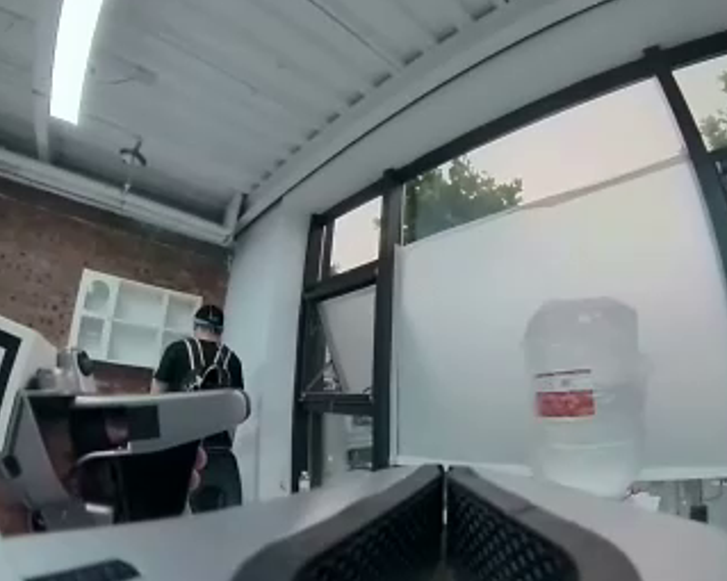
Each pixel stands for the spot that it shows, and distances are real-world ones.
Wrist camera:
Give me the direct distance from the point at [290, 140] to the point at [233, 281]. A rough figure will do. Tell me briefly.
Just about 156 cm.
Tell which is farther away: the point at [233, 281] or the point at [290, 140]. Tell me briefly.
The point at [233, 281] is more distant.
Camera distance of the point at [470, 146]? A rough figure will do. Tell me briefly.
The depth is 183 cm.
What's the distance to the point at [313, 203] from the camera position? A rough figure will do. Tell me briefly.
It's about 284 cm away.
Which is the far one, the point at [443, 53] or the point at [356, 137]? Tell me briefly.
The farther one is the point at [356, 137].
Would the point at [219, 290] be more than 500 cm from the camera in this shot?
No.
